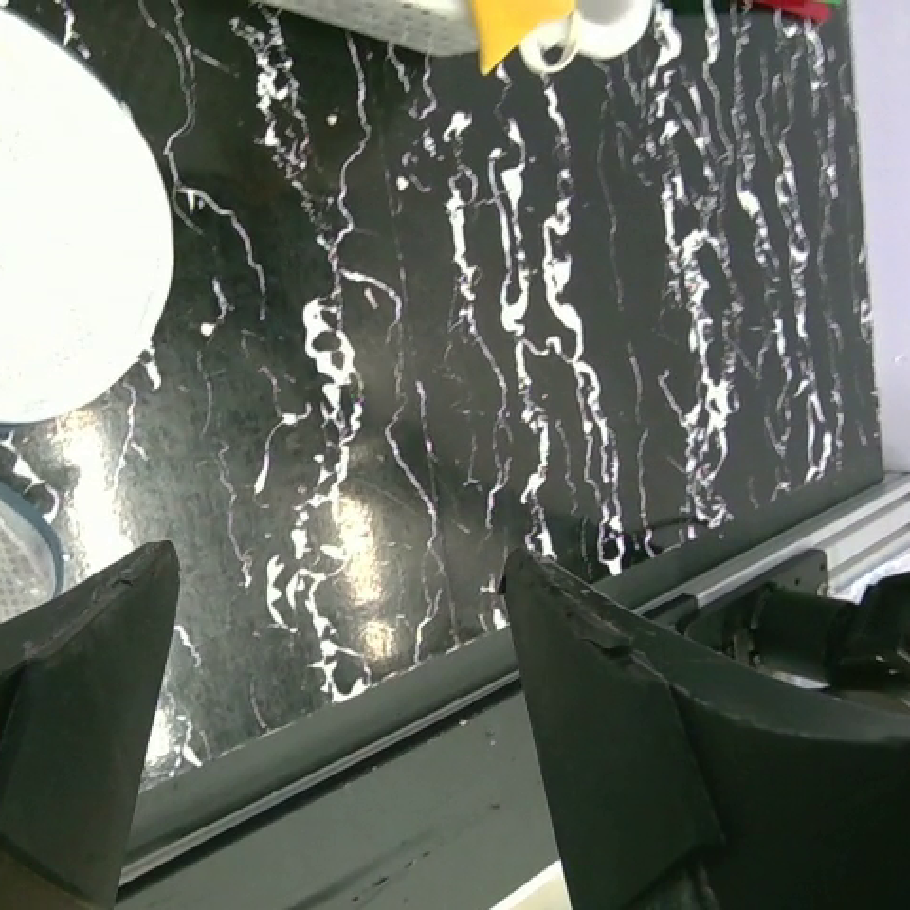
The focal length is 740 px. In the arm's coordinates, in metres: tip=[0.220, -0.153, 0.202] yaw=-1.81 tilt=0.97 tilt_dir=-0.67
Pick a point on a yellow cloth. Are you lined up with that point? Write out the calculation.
Yellow cloth: pixel (505, 38)
Spot straight below the gripper: (107, 496)
Error right in the image ≈ 0.112 m
Error up in the image ≈ 0.173 m
Image right, in the arm's axes = (cos(yaw), sin(yaw)) = (cos(-1.81), sin(-1.81)) = (-0.237, -0.972)
Image up, in the arm's axes = (-sin(yaw), cos(yaw)) = (0.972, -0.237)
Move = error right × image right + error up × image up = 0.112 × (-0.237, -0.972) + 0.173 × (0.972, -0.237) = (0.142, -0.150) m
New position = tip + move = (0.220, -0.153) + (0.142, -0.150) = (0.362, -0.303) m
Distance to move = √(0.142² + (-0.150)²) = 0.207 m
Lined up (within 0.02 m)? 0.207 ≥ 0.02, so no
